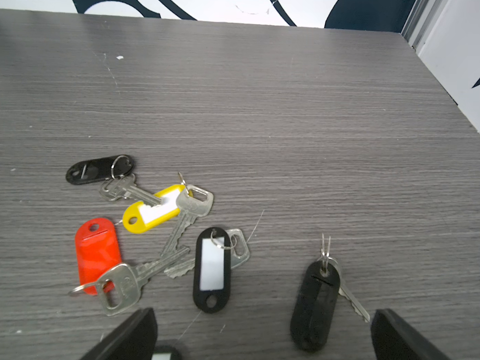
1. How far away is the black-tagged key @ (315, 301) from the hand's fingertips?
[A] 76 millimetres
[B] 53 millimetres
B
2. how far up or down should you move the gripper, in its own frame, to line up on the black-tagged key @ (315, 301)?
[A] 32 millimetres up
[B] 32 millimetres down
B
